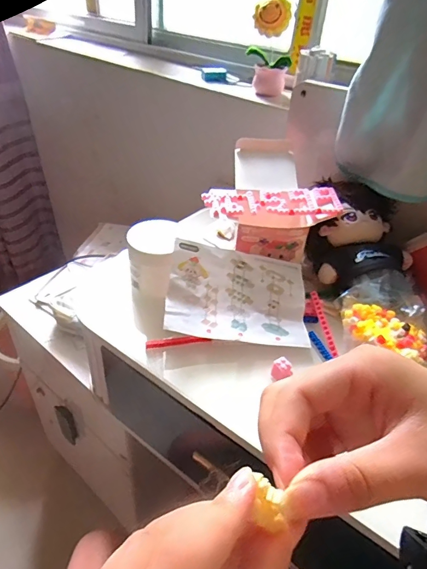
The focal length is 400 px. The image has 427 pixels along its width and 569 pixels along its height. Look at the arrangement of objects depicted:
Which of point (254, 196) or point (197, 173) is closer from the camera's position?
point (254, 196)

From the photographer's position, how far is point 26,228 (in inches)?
51.16

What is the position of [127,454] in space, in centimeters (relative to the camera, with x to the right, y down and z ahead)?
(-14.4, 28.4, 65.5)

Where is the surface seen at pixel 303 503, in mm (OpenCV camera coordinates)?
(33, 81, 147)

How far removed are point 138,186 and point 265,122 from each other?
0.438 metres

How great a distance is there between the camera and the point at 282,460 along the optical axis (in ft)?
0.521

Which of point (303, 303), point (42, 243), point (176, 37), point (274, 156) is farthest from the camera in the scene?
point (42, 243)

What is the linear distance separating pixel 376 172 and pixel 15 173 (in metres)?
1.067

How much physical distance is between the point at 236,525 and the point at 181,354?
318 millimetres

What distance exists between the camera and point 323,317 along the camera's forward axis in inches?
18.98

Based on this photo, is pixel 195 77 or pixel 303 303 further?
pixel 195 77

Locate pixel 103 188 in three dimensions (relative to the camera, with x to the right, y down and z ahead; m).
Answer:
(-0.307, -0.268, 1.101)

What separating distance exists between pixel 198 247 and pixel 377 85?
0.293m

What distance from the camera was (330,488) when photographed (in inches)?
5.90

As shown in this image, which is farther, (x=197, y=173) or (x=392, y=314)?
(x=197, y=173)

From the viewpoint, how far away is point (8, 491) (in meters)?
1.022

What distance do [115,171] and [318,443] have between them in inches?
37.92

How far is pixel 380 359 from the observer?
182 millimetres

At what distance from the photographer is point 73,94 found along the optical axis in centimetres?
98.2

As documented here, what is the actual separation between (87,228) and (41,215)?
19.4cm

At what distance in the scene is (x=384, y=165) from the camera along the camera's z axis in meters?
0.545

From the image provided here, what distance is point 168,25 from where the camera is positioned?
0.901 metres

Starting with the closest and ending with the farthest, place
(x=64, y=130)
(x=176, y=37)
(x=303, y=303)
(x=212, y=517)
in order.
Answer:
(x=212, y=517) < (x=303, y=303) < (x=176, y=37) < (x=64, y=130)
